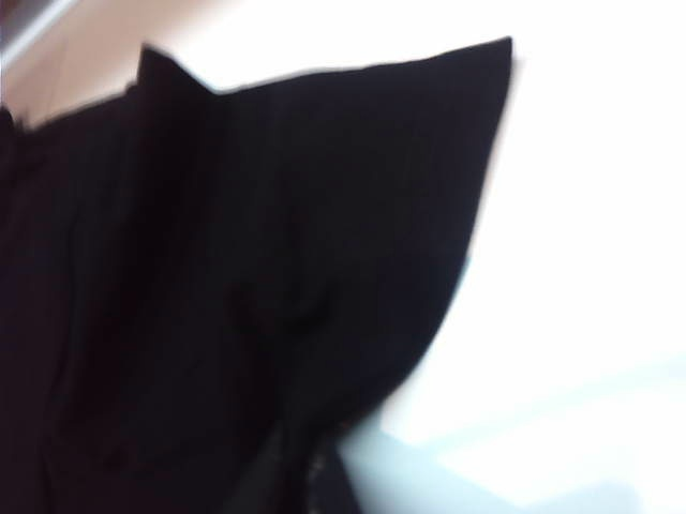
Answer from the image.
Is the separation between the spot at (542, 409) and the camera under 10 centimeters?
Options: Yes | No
Yes
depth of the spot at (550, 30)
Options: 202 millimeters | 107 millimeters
107 millimeters
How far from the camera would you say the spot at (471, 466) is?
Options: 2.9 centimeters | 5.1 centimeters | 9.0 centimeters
9.0 centimeters
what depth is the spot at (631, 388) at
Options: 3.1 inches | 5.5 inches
3.1 inches
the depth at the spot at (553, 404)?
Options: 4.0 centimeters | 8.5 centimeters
8.5 centimeters
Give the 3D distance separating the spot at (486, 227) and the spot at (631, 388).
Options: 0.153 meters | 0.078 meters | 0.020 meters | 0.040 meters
0.040 meters
